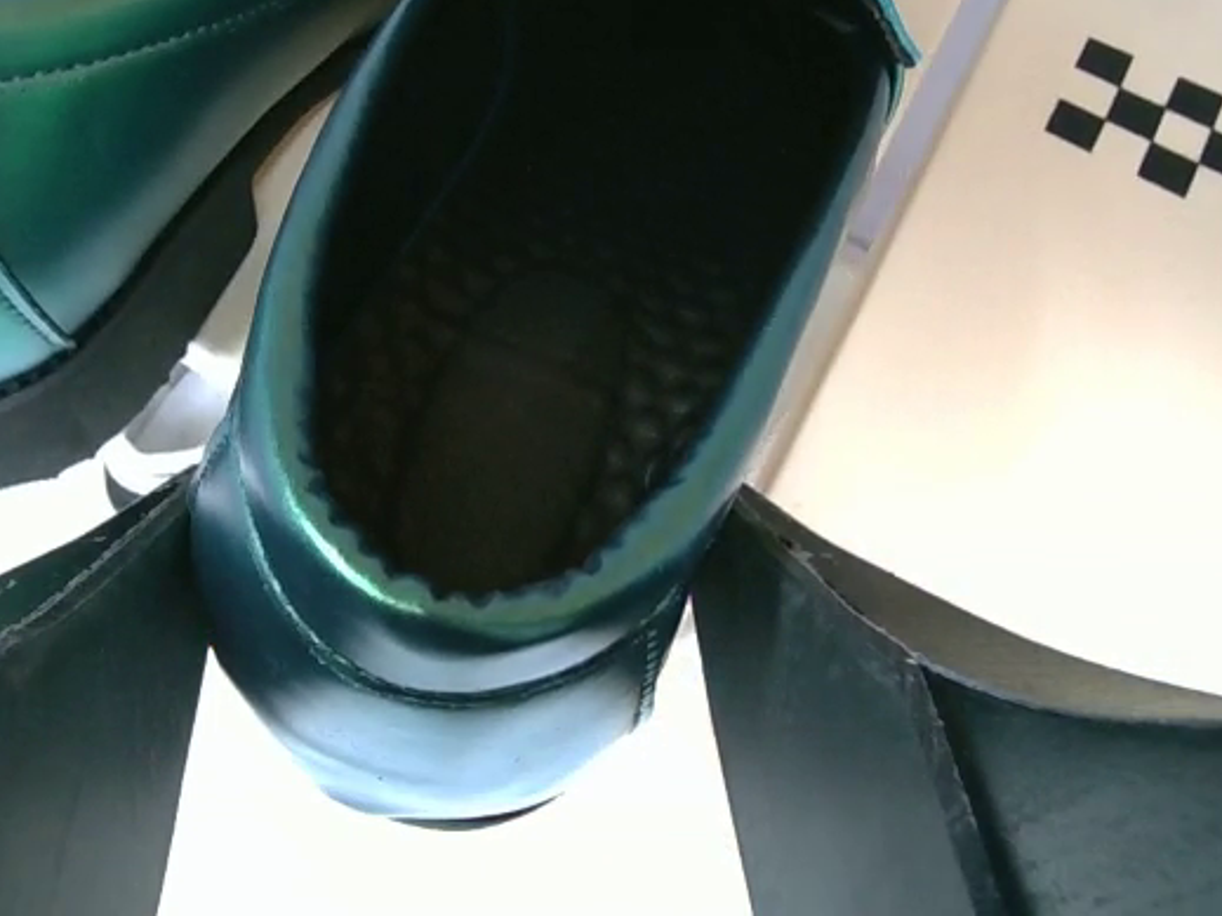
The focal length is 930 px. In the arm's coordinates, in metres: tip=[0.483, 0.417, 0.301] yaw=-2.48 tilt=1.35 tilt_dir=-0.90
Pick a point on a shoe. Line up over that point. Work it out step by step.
Shoe: pixel (34, 20)
Going straight down, the gripper lands at: (457, 483)
Offset right in the picture ≈ -0.057 m
Offset up in the picture ≈ 0.047 m
Picture right, in the arm's axes = (cos(yaw), sin(yaw)) = (cos(-2.48), sin(-2.48)) = (-0.789, -0.614)
Picture up, in the arm's axes = (-sin(yaw), cos(yaw)) = (0.614, -0.789)
Move = offset right × picture right + offset up × picture up = -0.057 × (-0.789, -0.614) + 0.047 × (0.614, -0.789) = (0.074, -0.002) m
Goal = tip + move = (0.483, 0.417) + (0.074, -0.002) = (0.557, 0.415) m
Length of the move = √(0.074² + (-0.002)²) = 0.074 m
Lined up already (within 0.02 m)? 0.074 ≥ 0.02, so no
